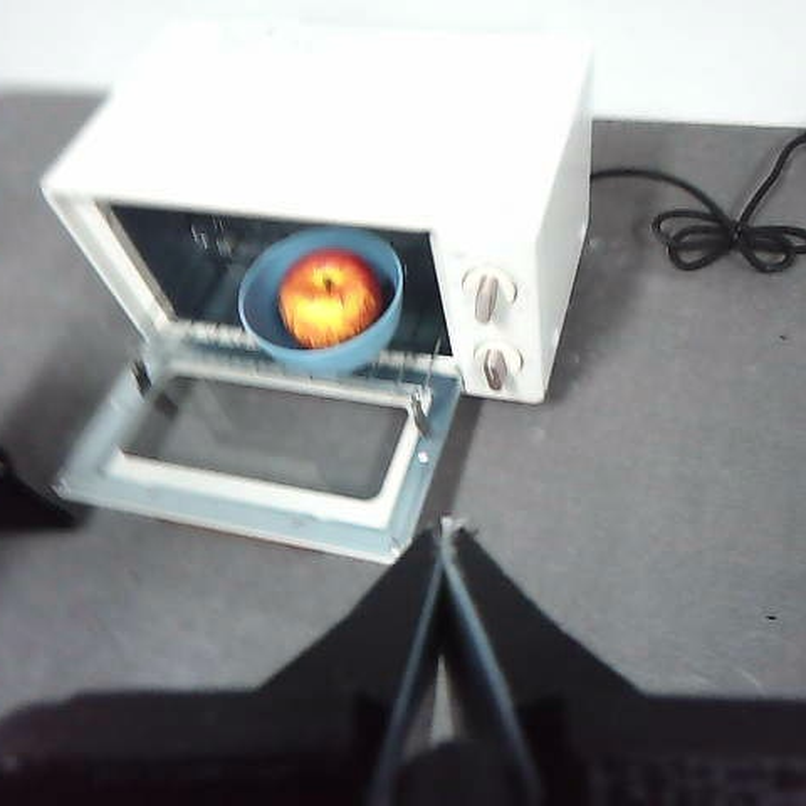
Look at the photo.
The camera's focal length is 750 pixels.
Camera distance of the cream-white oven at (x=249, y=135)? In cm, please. 54cm
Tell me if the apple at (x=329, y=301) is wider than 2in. Yes
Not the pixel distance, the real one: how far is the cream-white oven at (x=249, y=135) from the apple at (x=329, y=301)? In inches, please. 5in
